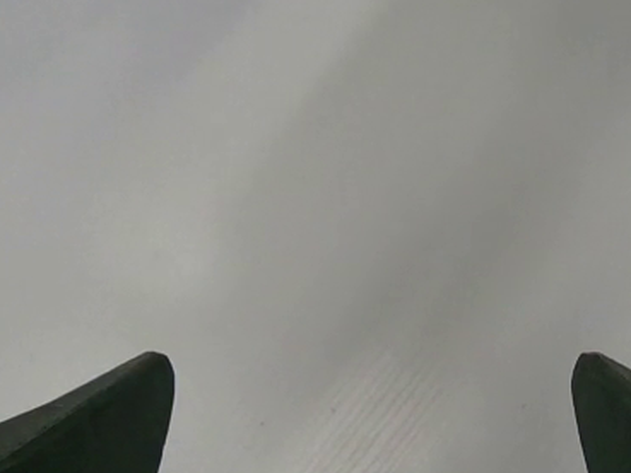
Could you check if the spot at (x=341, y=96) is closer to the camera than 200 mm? no
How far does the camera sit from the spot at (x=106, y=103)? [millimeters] 438 mm
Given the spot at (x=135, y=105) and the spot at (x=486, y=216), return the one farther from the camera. the spot at (x=135, y=105)
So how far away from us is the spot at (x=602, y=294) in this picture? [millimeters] 313 mm
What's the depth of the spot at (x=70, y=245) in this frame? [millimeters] 409 mm
